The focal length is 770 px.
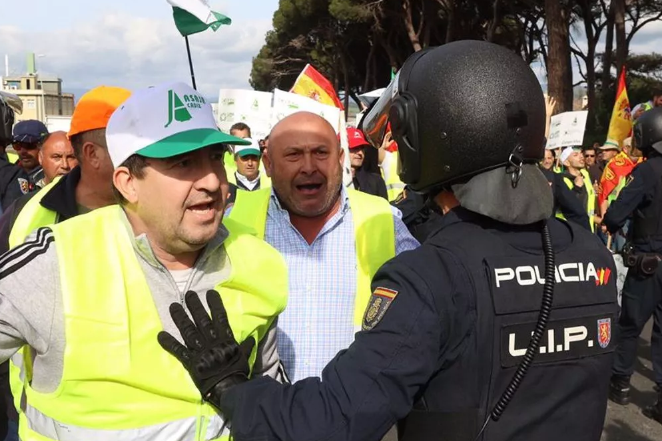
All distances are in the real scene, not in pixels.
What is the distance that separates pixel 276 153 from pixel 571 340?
1429 millimetres

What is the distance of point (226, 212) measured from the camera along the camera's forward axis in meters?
3.30

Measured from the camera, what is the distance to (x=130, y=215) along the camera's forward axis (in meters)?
1.96

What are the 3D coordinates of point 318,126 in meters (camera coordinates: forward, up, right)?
(2.84, 0.34, -0.05)

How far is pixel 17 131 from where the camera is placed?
19.5 ft

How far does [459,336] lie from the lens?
1.59 m

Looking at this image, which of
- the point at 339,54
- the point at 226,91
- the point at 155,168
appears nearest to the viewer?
the point at 155,168

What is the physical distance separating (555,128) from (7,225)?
9.19 m

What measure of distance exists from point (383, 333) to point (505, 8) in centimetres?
2783

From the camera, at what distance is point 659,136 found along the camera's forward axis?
19.1ft

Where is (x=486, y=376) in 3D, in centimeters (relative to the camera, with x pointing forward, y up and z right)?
(161, -33, 33)

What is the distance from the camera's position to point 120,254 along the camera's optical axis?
182 cm

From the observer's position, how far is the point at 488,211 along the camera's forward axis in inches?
66.7

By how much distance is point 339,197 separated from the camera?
2.75 m

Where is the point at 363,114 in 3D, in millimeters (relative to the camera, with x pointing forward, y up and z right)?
(2590, 351, 107)

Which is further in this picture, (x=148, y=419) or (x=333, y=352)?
(x=333, y=352)

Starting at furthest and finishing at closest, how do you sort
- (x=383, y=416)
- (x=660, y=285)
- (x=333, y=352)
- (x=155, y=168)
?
(x=660, y=285) → (x=333, y=352) → (x=155, y=168) → (x=383, y=416)

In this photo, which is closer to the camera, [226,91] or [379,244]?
[379,244]

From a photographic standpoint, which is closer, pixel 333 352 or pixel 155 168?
pixel 155 168

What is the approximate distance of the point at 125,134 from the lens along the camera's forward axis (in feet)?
6.02

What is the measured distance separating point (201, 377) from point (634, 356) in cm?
476

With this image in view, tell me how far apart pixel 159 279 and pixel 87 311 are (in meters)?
0.20

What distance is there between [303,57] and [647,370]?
3438cm
